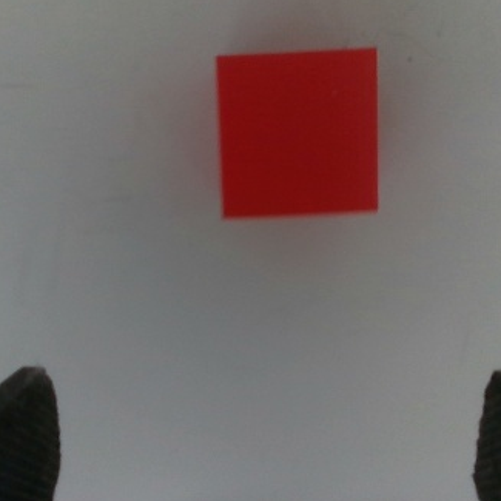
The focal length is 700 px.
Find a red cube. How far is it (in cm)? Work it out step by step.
Position in the image: (298, 133)
Endpoints: (295, 52), (304, 215)
Apparent size = sqrt((304 - 295)^2 + (215 - 52)^2) = 163 px
Physical size ≈ 4.8 cm
Depth = focal length * physical size / apparent size = 700 * 4.8 / 163 = 20.6 cm
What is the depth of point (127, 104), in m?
0.254
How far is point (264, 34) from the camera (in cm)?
24.8
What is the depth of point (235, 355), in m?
0.273
